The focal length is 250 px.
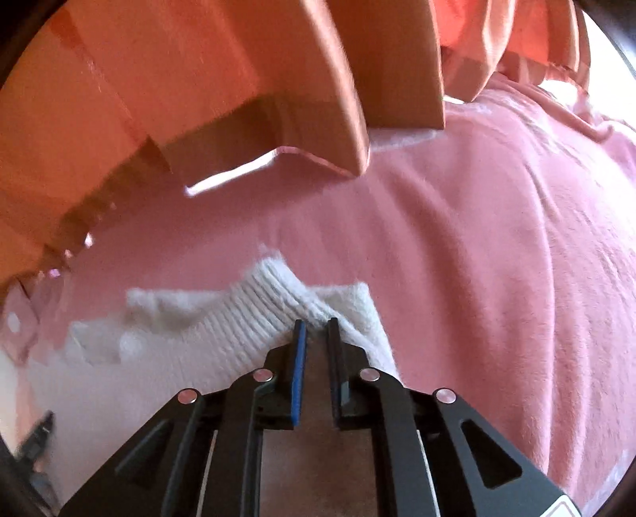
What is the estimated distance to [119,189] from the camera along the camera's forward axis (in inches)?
11.26

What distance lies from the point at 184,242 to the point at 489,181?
296 mm

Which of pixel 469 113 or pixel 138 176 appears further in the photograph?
pixel 138 176

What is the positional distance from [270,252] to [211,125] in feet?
0.577

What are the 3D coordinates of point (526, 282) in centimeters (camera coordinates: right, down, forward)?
(13.9, 1.2, 11.8)

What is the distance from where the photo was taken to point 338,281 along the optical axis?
0.158m

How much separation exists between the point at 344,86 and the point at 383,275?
0.488 ft

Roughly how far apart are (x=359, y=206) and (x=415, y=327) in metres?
0.102

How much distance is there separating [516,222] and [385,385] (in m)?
0.169

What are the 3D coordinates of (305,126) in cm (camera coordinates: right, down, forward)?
(-1.1, -13.9, 22.2)

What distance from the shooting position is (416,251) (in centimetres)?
15.5

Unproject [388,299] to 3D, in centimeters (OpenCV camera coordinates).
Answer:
(4.3, 2.1, 14.1)

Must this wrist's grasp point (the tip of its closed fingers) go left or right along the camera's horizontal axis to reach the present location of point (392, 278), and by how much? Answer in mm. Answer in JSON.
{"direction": "right", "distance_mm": 46}

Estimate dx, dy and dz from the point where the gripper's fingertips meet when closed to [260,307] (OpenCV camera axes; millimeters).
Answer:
(-34, -10, 14)

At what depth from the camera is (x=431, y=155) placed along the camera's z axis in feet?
0.652

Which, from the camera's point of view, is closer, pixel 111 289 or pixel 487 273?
pixel 487 273

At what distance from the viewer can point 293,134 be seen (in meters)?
0.243

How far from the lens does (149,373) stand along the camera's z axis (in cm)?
14.5

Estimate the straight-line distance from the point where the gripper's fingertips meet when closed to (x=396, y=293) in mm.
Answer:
53

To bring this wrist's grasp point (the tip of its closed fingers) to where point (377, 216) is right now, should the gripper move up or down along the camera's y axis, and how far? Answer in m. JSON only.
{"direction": "up", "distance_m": 0.072}

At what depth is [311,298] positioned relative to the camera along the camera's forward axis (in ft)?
0.446

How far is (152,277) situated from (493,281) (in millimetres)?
295

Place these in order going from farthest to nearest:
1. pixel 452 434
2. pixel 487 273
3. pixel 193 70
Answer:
pixel 193 70, pixel 487 273, pixel 452 434

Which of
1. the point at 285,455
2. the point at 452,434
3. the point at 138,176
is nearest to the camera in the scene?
the point at 452,434

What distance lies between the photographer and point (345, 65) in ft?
0.476

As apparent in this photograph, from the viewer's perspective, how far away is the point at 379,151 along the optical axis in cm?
21.6

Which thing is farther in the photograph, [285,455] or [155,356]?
[155,356]
